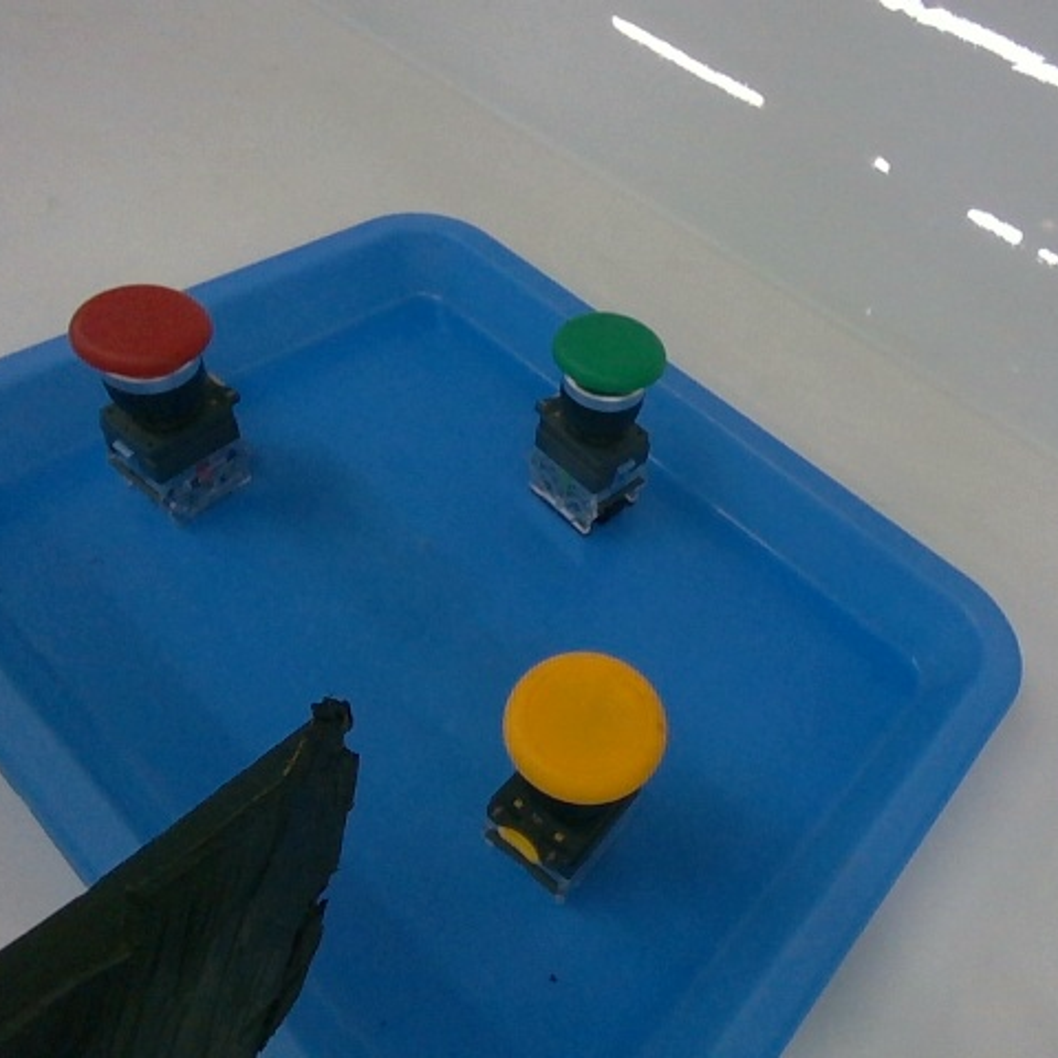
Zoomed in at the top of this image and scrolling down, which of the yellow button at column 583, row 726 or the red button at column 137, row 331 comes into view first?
the red button
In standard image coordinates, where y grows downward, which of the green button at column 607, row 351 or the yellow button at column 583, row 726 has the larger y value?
the yellow button
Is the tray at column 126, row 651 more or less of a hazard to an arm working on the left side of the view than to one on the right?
more
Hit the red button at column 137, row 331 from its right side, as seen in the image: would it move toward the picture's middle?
no
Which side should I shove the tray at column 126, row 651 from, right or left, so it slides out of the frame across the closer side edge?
right
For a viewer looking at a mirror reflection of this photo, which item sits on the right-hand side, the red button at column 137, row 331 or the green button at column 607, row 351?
the red button
